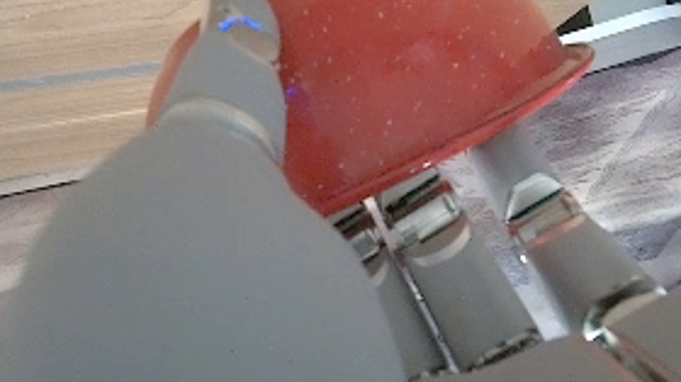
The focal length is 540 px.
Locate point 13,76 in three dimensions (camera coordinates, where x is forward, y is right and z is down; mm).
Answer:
(404, -243, -76)

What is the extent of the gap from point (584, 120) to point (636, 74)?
0.086 m

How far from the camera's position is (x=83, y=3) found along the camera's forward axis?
1.096 feet

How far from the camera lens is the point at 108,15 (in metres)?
0.353

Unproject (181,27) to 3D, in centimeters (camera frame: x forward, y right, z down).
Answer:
(39.0, -11.3, -10.3)

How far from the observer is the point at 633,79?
0.762 m

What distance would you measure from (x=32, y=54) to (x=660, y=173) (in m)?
0.745

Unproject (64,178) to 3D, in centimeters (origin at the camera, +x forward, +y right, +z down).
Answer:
(65.3, -33.7, -1.1)

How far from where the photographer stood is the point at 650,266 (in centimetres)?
72.1

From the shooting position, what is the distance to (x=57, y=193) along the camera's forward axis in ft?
2.114

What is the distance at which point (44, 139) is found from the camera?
54.4cm

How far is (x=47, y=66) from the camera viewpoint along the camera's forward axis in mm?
401

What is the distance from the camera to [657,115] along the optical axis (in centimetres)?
75.6

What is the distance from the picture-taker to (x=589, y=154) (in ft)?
2.485
